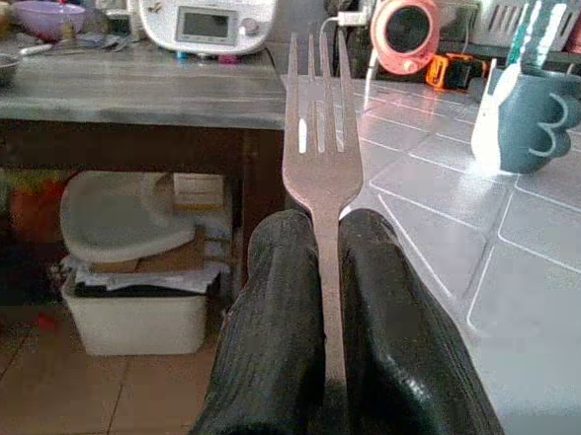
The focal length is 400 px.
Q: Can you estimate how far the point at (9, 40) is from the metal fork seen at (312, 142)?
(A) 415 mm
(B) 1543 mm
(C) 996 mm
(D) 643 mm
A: (C) 996 mm
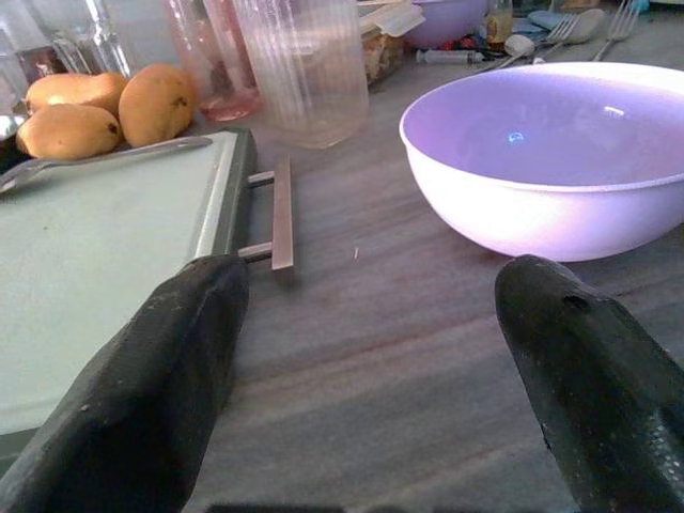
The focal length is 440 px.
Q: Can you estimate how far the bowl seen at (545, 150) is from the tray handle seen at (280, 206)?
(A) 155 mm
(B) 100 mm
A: (A) 155 mm
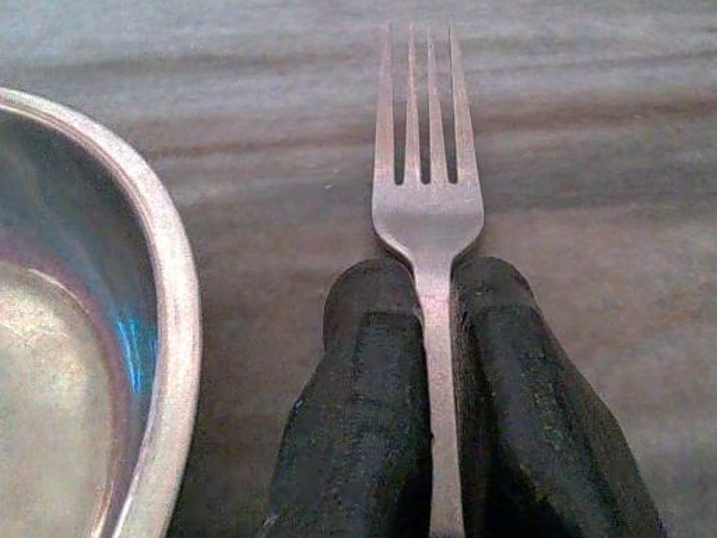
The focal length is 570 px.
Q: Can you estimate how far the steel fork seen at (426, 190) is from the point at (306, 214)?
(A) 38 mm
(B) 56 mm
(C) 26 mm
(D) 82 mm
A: (C) 26 mm
